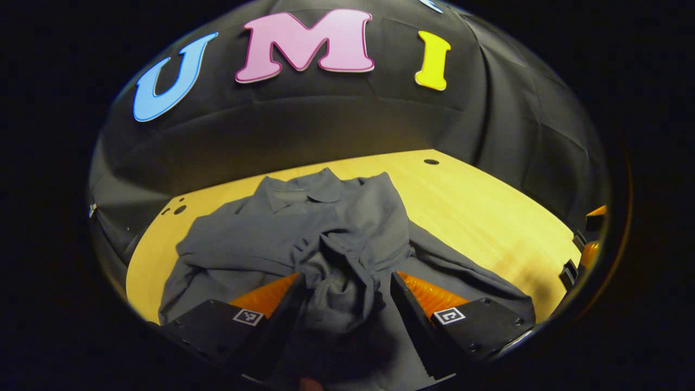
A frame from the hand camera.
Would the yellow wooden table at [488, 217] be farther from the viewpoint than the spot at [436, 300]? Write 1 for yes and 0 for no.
1
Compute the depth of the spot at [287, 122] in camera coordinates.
0.412 m
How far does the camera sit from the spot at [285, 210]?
0.332 m
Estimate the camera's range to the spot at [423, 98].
0.458 m
